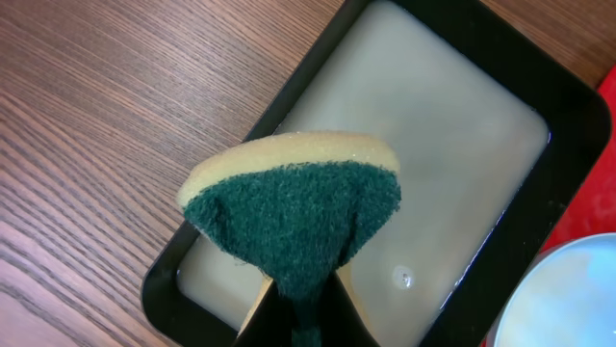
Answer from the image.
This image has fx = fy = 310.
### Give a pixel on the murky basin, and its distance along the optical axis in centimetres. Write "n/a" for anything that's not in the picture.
(x=165, y=290), 19 centimetres

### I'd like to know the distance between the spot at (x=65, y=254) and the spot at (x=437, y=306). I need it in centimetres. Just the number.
26

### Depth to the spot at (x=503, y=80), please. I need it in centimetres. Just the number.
23

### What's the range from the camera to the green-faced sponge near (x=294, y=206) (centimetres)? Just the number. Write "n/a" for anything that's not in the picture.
7

